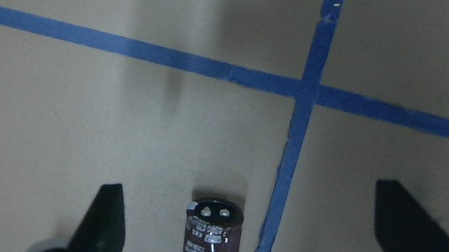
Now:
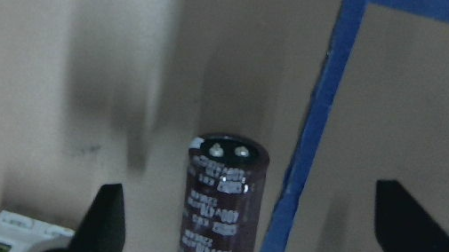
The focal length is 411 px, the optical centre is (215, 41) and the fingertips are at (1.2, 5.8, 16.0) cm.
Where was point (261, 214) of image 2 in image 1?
out of view
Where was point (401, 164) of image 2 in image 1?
[348, 223]
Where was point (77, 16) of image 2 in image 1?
[112, 114]
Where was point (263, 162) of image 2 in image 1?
[239, 221]
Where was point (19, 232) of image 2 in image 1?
out of view
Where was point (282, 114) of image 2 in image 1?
[256, 184]
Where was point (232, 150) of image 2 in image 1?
[217, 211]
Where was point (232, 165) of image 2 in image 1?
[215, 223]
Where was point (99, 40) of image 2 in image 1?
[126, 130]
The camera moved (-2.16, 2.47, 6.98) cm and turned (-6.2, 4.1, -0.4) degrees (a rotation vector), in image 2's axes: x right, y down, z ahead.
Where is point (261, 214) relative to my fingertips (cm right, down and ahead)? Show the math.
Same point in image 1: out of view, so can't triangulate
Depth by eye ~ 17.7 cm
Right of the camera = (x - centre x) * depth / focal length = (261 - 215) * 17.7 / 411 = 2.0 cm
Down from the camera = (y - centre y) * depth / focal length = (214 - 41) * 17.7 / 411 = 7.5 cm
From the fingertips = (right, down, depth) - fingertips = (2.0, 7.5, 17.7) - (1.2, 5.8, 16.0) = (0.8, 1.7, 1.7) cm
Would closing now pinch that exact spot? maybe
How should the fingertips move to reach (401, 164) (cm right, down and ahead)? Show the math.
Same point in image 1: (348, 223)
Lens distortion: small
Without the rotation = (348, 223) rotated by (6.2, -4.1, 0.4) degrees = (311, 170)
Shift in x = 311 - 401 = -90 px
Pixels from centre = 311 - 215 = 96 px
Depth = (focal length * move right - pixels from centre * move ahead) / shift = (411 * (-2.16) - 96 * 6.98) / (-90) = (-887.76 - 670.08) / (-90) = -1557.84 / (-90) = 17.3 cm
Right of the camera = (x - centre x) * depth / focal length = (401 - 215) * 17.3 / 411 = 7.8 cm
Down from the camera = (y - centre y) * depth / focal length = (164 - 41) * 17.3 / 411 = 5.2 cm
From the fingertips = (right, down, depth) - fingertips = (7.8, 5.2, 17.3) - (1.2, 5.8, 16.0) = (6.6, -0.6, 1.3) cm
Would closing now pinch that exact spot? no
